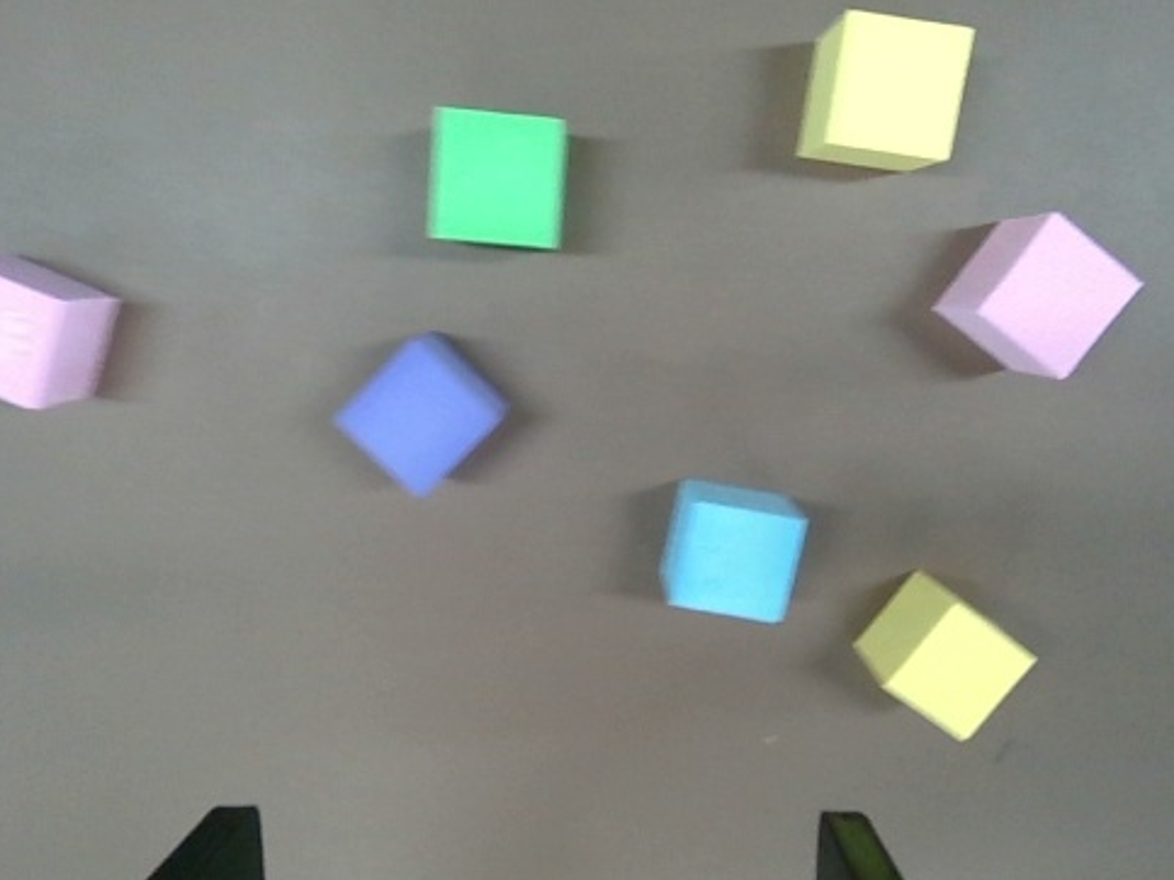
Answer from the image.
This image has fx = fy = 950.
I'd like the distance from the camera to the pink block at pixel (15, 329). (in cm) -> It's 47.5 cm away.
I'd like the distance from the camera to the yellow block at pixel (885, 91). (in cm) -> It's 45.0 cm away.
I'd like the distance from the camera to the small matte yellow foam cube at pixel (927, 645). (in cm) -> It's 51.8 cm away.
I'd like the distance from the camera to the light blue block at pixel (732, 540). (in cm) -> It's 50.8 cm away.
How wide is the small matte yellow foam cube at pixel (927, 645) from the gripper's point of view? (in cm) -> roughly 8.0 cm
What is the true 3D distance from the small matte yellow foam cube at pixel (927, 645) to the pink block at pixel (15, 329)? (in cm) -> Roughly 50.7 cm.
